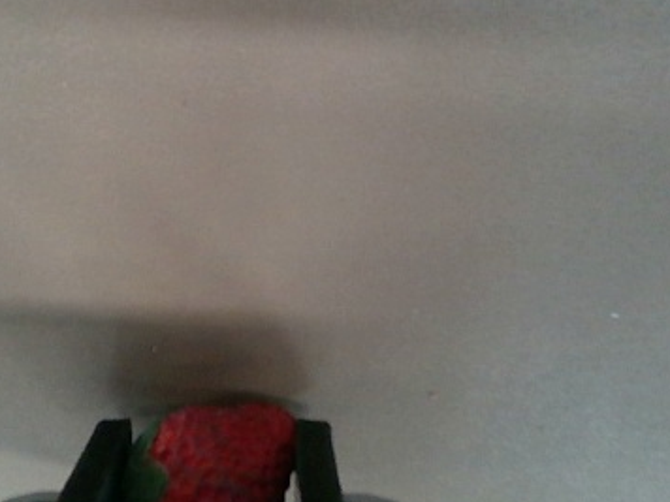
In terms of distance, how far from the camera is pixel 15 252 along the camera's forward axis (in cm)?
13.4

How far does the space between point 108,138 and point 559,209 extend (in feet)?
0.28

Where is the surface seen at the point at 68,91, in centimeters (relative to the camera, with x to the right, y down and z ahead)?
(-4.5, -2.7, 11.7)

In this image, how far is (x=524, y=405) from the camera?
172 millimetres

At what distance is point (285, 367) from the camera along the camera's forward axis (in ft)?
0.52

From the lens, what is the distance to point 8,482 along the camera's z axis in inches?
6.74

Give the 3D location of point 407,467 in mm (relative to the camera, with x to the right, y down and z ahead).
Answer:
(17, 52, 181)

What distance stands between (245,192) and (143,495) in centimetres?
6.3

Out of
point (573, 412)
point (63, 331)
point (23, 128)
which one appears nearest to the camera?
point (23, 128)

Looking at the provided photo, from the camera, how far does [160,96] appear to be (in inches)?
4.70

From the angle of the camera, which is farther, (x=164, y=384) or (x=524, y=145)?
(x=164, y=384)

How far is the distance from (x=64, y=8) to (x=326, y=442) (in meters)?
0.10

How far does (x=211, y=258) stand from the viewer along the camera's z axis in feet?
0.46

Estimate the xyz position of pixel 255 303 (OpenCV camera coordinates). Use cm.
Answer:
(-1.6, 1.0, 14.7)

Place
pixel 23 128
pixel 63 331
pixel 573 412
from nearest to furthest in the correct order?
pixel 23 128, pixel 63 331, pixel 573 412

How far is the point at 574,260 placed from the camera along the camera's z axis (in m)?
0.15

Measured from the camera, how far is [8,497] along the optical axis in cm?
17.4

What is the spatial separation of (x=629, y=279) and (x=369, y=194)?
58mm

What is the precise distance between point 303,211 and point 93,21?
0.05m

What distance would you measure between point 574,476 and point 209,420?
3.75 inches

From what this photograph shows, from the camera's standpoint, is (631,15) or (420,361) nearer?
(631,15)

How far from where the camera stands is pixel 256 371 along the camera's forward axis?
0.16m
